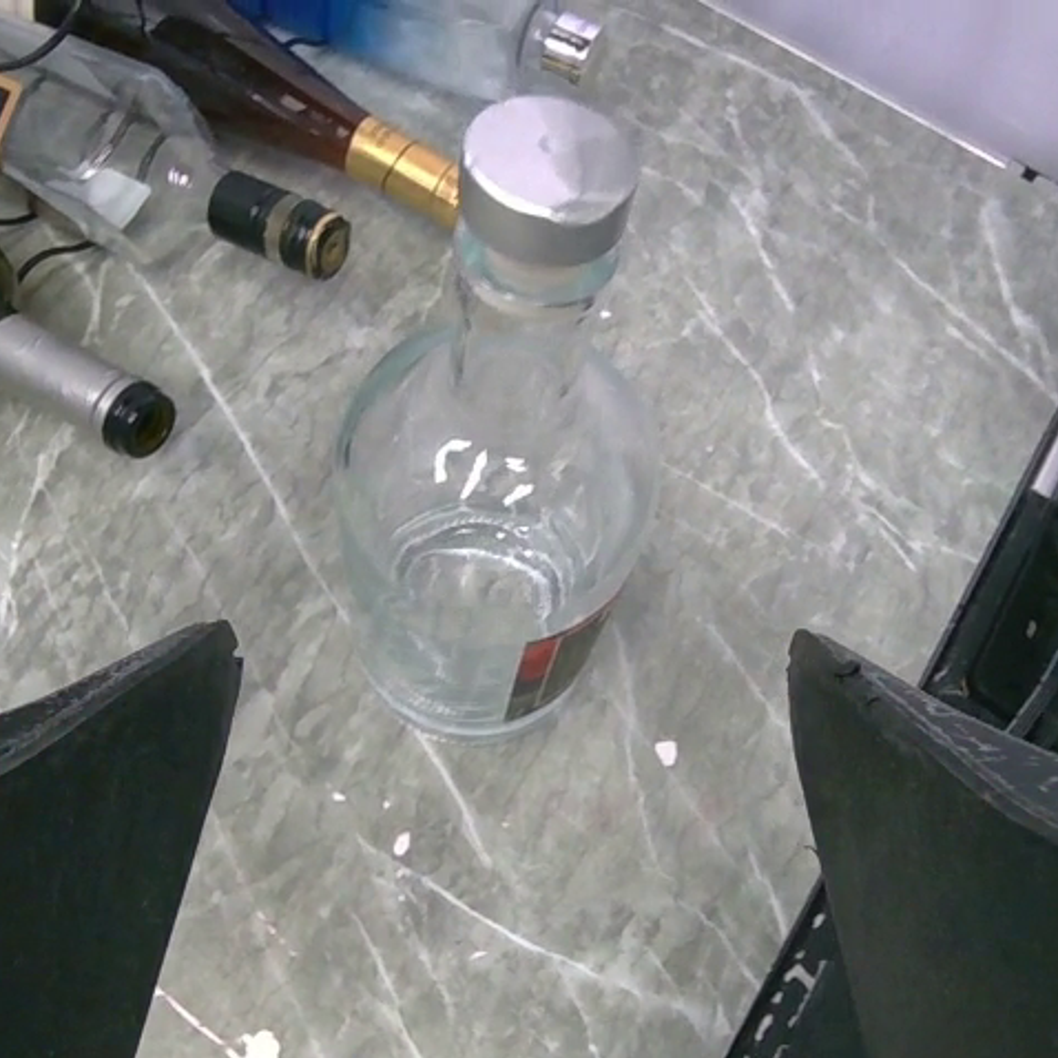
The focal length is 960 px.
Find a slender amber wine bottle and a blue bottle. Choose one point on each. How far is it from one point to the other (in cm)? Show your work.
Slender amber wine bottle: at (260, 94), depth ≈ 44.2 cm
Blue bottle: at (490, 49), depth ≈ 48.2 cm
Gap across the image ≈ 11.2 cm
Depth gap = 48.2 - 44.2 = 4.0 cm
Straight-line distance = √(gap across the image² + depth gap²) = √(11.2² + 4.0²) = 11.9 cm
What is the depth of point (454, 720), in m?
0.332
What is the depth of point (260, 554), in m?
0.388
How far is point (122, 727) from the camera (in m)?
0.110
